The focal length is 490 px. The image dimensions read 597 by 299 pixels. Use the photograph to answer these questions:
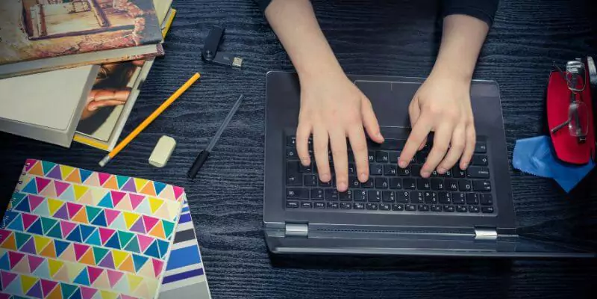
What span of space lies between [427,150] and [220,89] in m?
0.37

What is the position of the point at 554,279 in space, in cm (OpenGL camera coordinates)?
(42, -21, -79)

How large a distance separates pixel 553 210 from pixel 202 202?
587 millimetres

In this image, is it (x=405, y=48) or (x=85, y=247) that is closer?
(x=85, y=247)

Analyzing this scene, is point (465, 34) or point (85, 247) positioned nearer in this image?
point (85, 247)

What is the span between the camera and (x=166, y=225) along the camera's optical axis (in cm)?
76

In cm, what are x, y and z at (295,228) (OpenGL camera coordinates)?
(-1, -12, -76)

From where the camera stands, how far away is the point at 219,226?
2.57 ft

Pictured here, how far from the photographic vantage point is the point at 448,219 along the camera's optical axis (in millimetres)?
779

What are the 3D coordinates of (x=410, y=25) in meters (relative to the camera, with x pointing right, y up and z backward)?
(0.21, 0.24, -0.93)

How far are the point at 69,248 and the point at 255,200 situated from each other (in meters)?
0.29

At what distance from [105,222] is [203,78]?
0.30 metres

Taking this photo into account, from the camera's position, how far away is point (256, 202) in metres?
0.80

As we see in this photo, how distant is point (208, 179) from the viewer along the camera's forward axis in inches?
31.8

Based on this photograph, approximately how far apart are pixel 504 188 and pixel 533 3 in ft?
1.32

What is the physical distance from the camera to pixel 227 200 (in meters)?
0.80

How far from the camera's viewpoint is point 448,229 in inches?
30.6

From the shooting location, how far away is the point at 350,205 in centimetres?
77

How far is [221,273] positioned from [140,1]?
460mm

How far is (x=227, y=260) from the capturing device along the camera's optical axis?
30.3 inches
